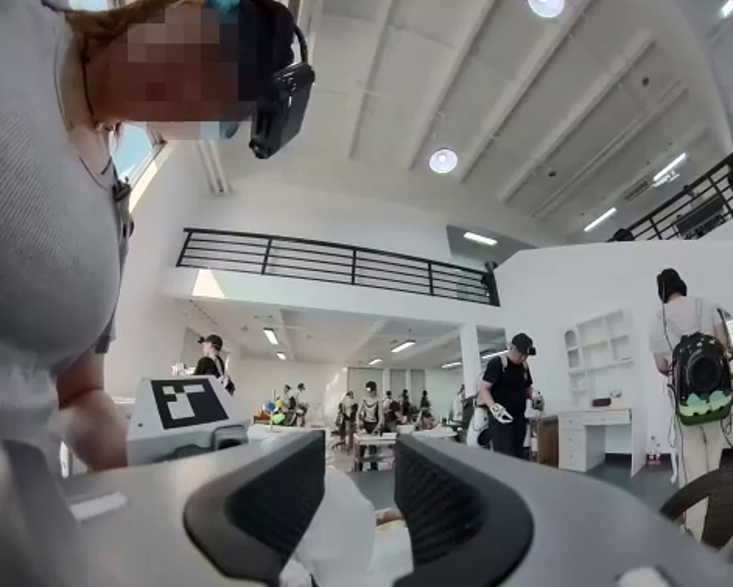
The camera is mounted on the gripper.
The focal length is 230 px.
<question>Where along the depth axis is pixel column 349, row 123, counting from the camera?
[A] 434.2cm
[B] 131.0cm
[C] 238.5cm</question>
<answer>[A] 434.2cm</answer>
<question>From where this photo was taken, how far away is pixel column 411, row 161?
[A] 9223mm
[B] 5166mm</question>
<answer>[B] 5166mm</answer>
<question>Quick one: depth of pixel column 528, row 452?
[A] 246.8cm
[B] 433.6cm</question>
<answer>[A] 246.8cm</answer>
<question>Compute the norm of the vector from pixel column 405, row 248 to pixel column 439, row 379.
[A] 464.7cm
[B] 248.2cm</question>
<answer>[A] 464.7cm</answer>
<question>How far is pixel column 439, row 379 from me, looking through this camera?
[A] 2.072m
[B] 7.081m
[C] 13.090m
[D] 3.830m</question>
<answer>[B] 7.081m</answer>
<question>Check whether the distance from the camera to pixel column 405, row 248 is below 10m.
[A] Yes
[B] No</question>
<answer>[A] Yes</answer>
